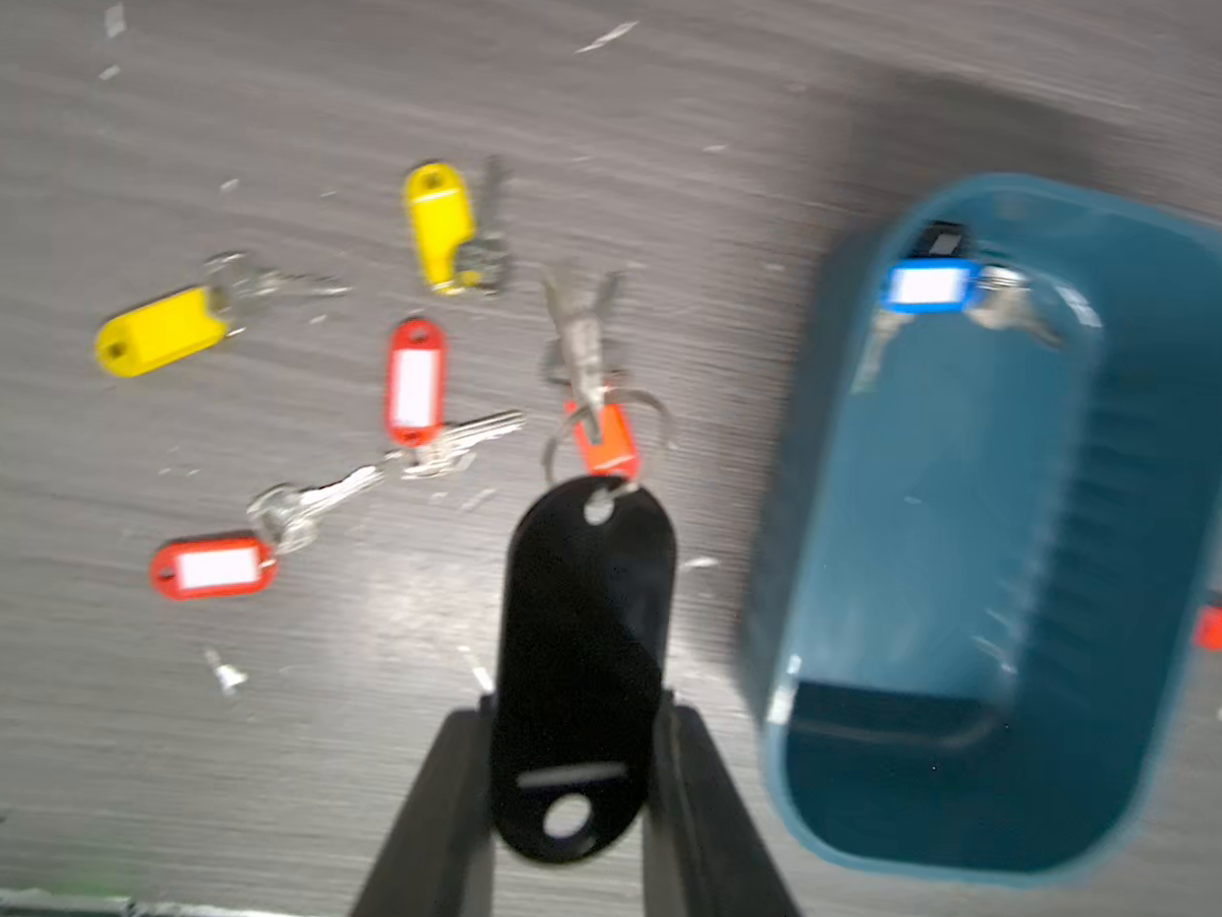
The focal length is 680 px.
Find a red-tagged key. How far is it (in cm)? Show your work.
Position in the image: (204, 568)
Endpoints: (150, 575), (275, 559)
Apparent size = √((275 - 150)² + (575 - 559)²) = 126 px
Real size ≈ 5.0 cm
Distance = focal length × real size / apparent size = 680 × 5.0 / 126 = 27.0 cm
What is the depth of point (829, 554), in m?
0.307
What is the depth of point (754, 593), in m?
0.299
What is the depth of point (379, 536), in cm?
28.7
